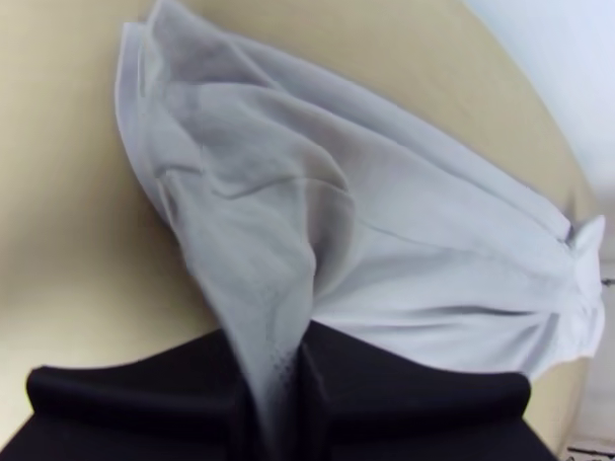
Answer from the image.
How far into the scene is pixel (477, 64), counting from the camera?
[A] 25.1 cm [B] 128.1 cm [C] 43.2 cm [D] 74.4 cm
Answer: A
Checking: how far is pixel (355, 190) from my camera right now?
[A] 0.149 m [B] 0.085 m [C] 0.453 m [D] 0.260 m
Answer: A
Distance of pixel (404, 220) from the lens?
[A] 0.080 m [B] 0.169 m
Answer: B
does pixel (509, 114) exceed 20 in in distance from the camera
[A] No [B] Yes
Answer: A
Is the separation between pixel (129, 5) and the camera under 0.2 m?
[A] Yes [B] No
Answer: A
